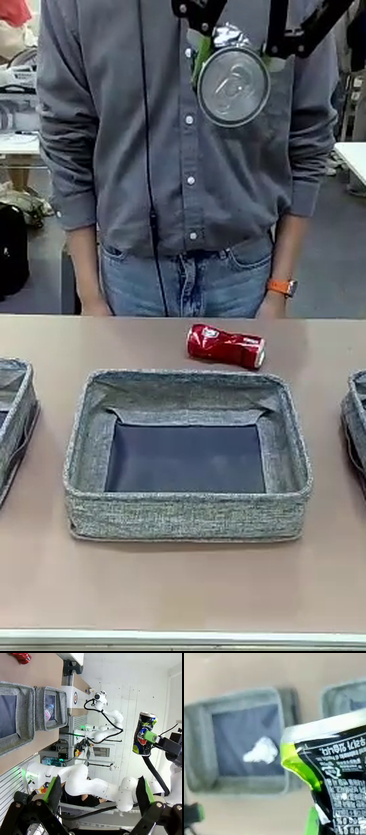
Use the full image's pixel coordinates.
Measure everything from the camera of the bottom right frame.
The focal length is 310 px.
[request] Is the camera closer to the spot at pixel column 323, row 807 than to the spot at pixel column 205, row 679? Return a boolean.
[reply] true
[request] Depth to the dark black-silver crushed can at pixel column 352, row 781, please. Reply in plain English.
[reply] The camera is separated from the dark black-silver crushed can at pixel column 352, row 781 by 111 millimeters.
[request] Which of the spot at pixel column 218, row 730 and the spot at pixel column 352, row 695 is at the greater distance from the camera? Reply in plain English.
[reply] Of the spot at pixel column 218, row 730 and the spot at pixel column 352, row 695, the one sitting further away is the spot at pixel column 218, row 730.
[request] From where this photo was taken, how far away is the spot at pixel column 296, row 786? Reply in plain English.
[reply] From the lens, the spot at pixel column 296, row 786 is about 656 millimeters away.
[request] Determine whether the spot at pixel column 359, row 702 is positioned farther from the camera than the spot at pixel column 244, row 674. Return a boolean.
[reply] false
